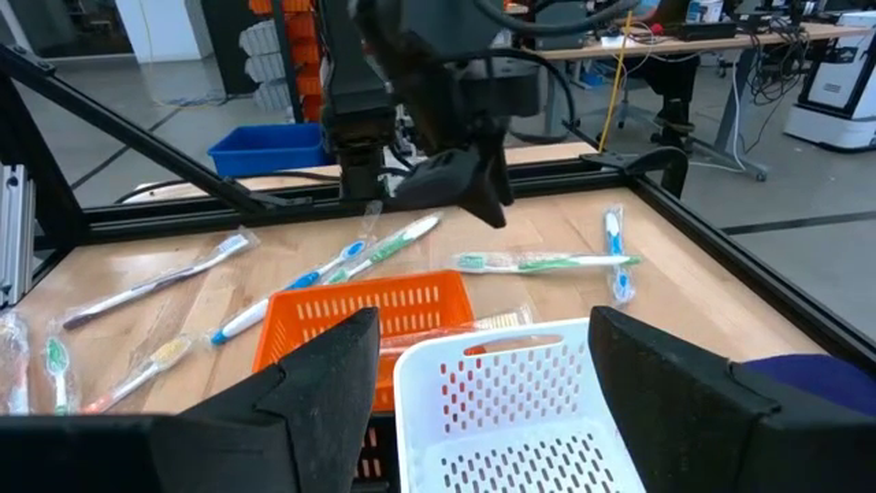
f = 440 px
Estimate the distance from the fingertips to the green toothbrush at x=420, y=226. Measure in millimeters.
424

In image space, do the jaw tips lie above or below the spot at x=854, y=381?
above

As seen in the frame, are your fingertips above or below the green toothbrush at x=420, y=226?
below

